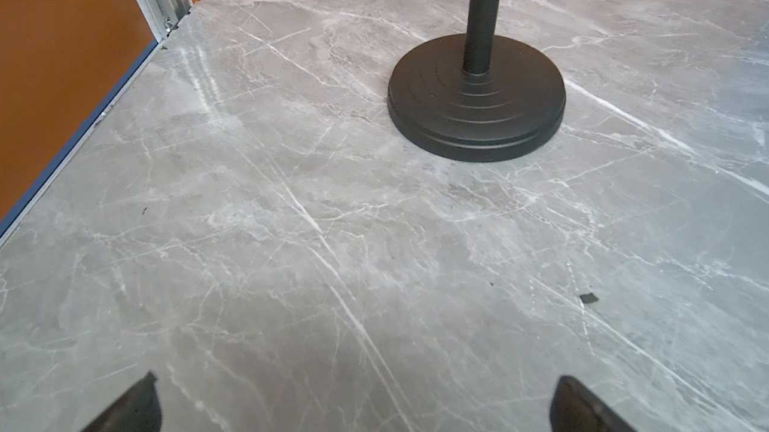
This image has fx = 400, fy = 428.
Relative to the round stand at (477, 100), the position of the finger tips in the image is lower.
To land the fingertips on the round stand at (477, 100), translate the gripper 72 millimetres right, 15 millimetres up and 173 millimetres forward.
